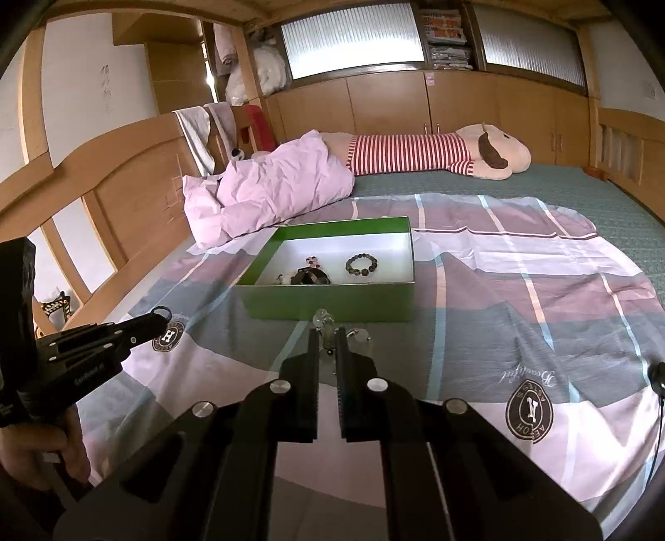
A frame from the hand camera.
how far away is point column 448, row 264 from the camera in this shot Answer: From the viewpoint of this photo, point column 448, row 264 is 41.7 centimetres away.
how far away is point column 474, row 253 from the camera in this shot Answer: From the viewpoint of this photo, point column 474, row 253 is 44.2 centimetres away.
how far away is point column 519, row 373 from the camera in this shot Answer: From the viewpoint of this photo, point column 519, row 373 is 23.1 centimetres away.
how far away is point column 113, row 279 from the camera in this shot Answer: From the viewpoint of this photo, point column 113, row 279 is 49.4 centimetres away.
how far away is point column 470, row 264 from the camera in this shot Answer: From the viewpoint of this photo, point column 470, row 264 is 41.7 centimetres away.
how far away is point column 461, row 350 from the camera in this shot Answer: From the viewpoint of this photo, point column 461, row 350 is 29.0 centimetres away.
